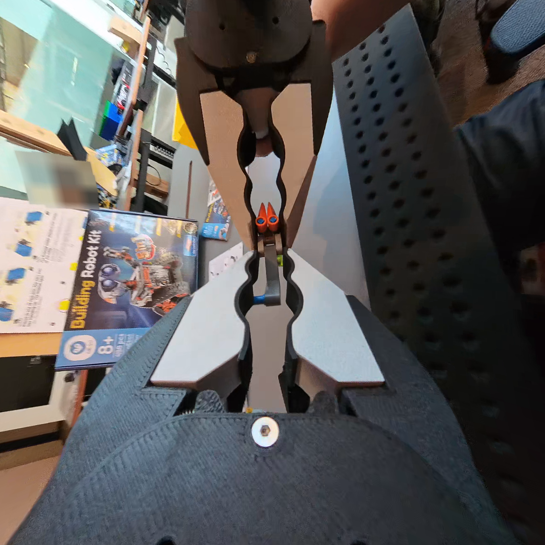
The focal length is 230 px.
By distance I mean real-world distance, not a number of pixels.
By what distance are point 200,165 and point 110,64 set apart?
6.044 m

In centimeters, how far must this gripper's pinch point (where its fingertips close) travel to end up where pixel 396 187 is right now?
16.6

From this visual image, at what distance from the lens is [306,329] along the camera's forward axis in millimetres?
79

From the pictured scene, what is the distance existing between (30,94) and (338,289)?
5.841 metres

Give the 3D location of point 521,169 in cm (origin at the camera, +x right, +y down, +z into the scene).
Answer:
(28.5, -11.9, 26.3)

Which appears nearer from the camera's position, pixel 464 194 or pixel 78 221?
pixel 464 194

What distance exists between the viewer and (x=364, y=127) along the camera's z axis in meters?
0.271

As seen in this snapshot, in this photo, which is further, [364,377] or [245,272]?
[245,272]

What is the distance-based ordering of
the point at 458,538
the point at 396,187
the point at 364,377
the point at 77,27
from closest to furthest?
the point at 458,538 < the point at 364,377 < the point at 396,187 < the point at 77,27

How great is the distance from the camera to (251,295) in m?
0.108

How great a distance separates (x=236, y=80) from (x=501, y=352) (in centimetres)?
25.2

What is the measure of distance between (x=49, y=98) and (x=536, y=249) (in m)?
5.904

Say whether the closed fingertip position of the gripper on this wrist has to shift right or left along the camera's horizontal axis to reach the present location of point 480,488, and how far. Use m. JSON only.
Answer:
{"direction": "right", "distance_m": 0.042}

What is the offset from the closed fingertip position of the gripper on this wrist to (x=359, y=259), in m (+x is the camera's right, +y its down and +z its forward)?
(0.103, -0.002, 0.116)

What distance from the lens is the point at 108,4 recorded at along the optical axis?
446.7cm

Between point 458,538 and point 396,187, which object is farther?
point 396,187

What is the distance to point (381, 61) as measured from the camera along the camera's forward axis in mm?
270

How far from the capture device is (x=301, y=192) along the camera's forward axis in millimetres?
146

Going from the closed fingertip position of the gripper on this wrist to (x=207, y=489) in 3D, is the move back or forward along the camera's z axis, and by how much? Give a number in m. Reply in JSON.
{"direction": "back", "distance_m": 0.110}

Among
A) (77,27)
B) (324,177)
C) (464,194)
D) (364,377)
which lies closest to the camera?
(364,377)

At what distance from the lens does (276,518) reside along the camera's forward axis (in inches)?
1.54

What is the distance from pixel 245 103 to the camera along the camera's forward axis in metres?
0.158

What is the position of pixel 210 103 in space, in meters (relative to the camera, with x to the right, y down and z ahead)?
(-0.037, -0.102, 0.138)

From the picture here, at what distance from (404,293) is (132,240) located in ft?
1.687

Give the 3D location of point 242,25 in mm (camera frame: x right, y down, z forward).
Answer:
(-17, -140, 130)

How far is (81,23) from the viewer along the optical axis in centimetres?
420.2

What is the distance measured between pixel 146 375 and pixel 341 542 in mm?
57
